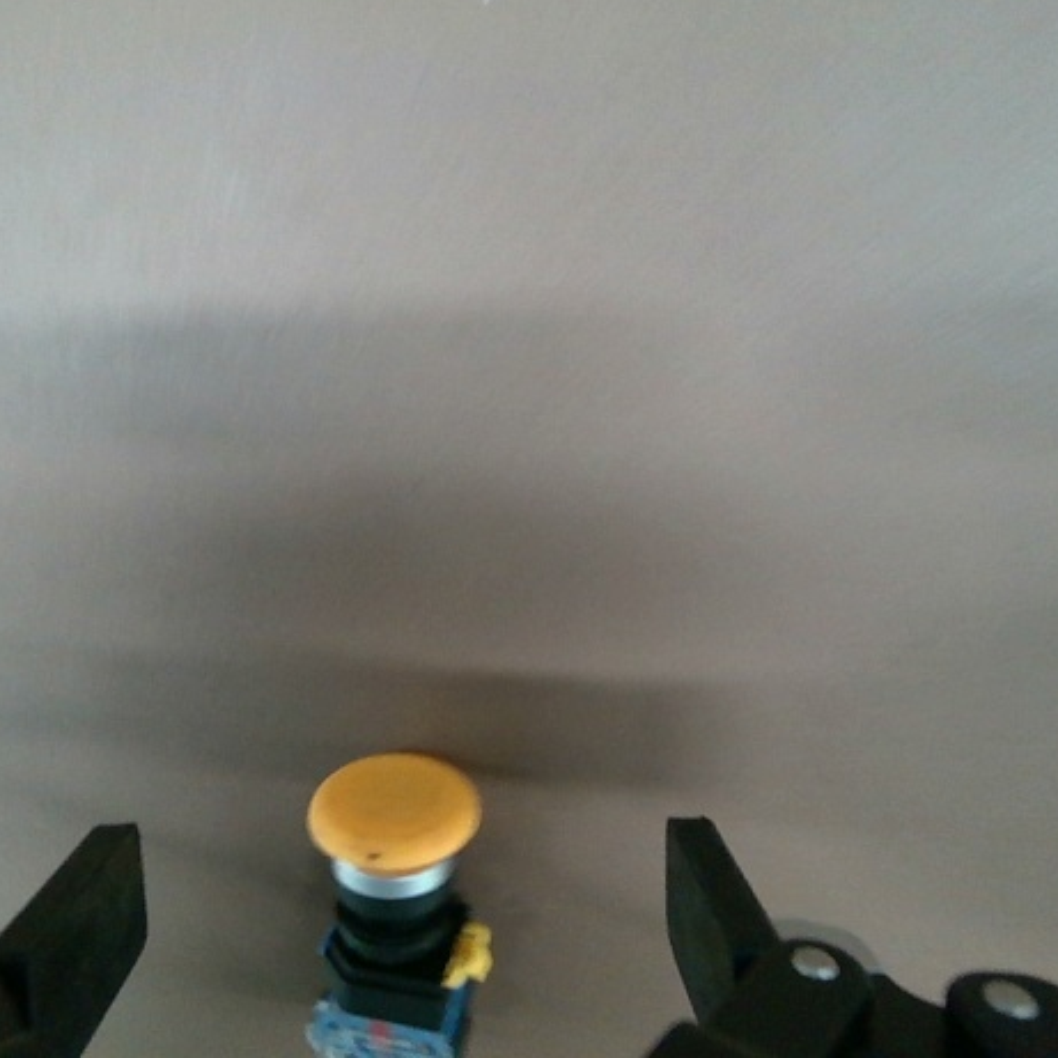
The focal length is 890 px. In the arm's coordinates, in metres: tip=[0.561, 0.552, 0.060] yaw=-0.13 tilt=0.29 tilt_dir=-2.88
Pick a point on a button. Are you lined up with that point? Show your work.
Button: at (393, 813)
Spot straight below the gripper: (477, 706)
Offset right in the picture ≈ -0.015 m
Offset up in the picture ≈ -0.019 m
Picture right, in the arm's axes = (cos(yaw), sin(yaw)) = (cos(-0.13), sin(-0.13)) = (0.992, -0.130)
Picture up, in the arm's axes = (-sin(yaw), cos(yaw)) = (0.130, 0.992)
Move = offset right × picture right + offset up × picture up = -0.015 × (0.992, -0.130) + (-0.019) × (0.130, 0.992) = (-0.017, -0.017) m
New position = tip + move = (0.561, 0.552) + (-0.017, -0.017) = (0.544, 0.535) m
Distance to move = √((-0.017)² + (-0.017)²) = 0.024 m
Lined up (within 0.02 m)? 0.024 ≥ 0.02, so no
